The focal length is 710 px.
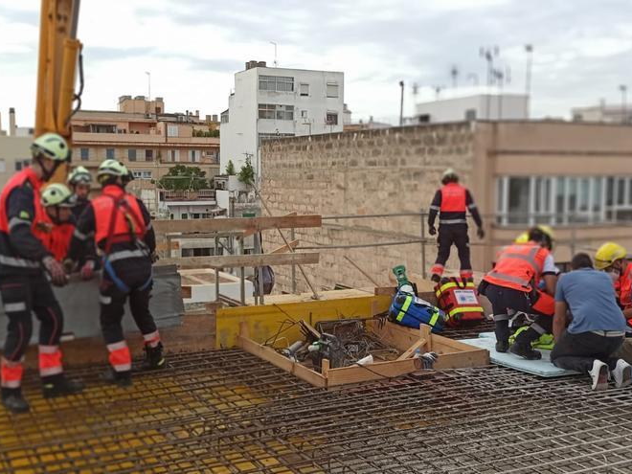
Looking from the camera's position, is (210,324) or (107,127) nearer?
(210,324)

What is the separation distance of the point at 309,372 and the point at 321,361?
63 cm

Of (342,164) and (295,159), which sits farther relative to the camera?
(295,159)

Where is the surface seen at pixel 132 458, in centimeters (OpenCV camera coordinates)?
(-108, 130, 412)

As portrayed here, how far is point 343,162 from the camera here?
7.38 meters

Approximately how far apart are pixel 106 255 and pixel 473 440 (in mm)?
2785

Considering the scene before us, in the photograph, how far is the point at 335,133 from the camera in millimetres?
7932

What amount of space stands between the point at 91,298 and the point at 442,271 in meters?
3.92

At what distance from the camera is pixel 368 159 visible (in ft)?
20.3

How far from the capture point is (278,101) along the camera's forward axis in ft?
45.0

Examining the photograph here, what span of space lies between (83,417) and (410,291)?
3550 millimetres

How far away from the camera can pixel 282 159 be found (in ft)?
36.3

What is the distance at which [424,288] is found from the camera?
8.13m

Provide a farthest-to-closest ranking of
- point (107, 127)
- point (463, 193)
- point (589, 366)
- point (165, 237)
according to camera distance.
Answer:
point (107, 127) > point (165, 237) > point (589, 366) > point (463, 193)

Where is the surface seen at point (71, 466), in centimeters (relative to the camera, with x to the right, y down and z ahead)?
(-140, 131, 398)

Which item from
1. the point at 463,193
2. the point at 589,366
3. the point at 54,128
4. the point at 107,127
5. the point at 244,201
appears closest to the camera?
the point at 463,193

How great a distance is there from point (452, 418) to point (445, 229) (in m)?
2.02

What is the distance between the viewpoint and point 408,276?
8839 mm

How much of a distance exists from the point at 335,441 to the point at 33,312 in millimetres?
2227

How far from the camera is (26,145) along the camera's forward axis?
456 cm

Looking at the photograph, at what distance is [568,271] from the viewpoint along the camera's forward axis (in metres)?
5.63

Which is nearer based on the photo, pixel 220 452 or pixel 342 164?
pixel 220 452

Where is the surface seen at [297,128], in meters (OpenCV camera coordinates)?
(-0.36, -2.07, 13.48)
